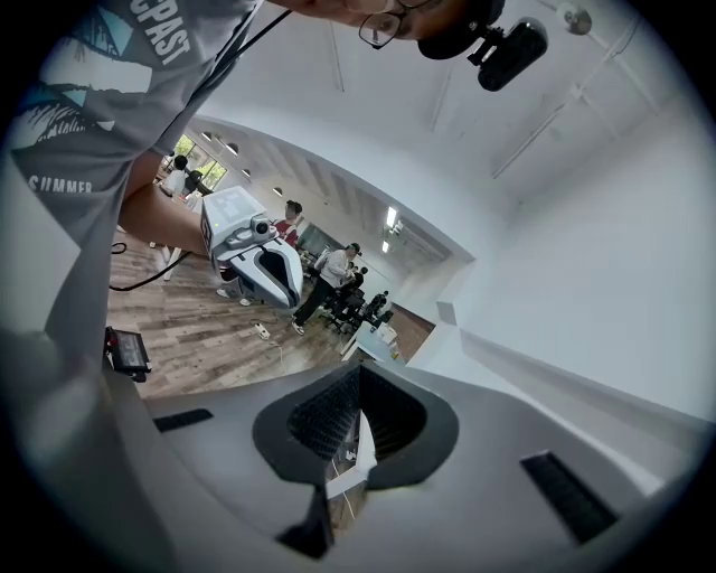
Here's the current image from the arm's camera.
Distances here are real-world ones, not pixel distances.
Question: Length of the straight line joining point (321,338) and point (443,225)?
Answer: ~2.58 m

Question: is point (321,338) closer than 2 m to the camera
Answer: no

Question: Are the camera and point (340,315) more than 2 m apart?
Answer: yes

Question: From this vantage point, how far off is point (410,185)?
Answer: ~1.45 m

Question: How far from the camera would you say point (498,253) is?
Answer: ~1.34 m

